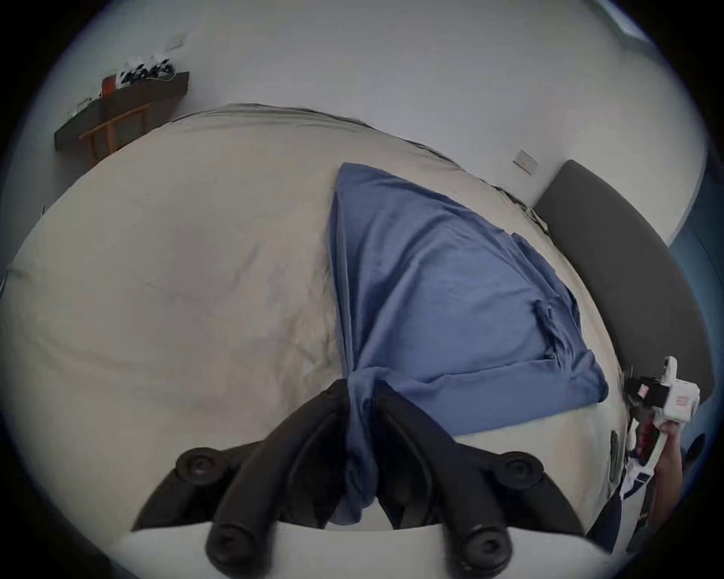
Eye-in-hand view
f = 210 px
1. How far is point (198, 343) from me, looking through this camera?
around 13.5 cm
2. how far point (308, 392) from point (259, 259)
around 13.8 cm
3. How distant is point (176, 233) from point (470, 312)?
around 37.3 cm
